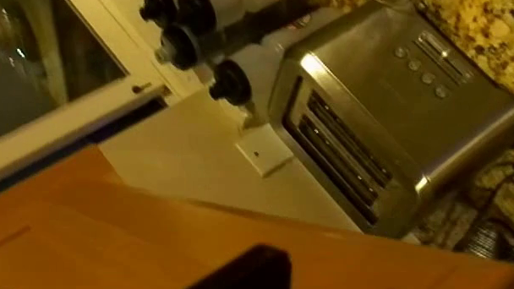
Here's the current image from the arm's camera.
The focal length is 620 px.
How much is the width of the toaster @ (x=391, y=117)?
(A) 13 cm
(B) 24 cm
B

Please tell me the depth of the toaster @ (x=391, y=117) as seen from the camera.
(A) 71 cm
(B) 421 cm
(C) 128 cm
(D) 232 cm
A

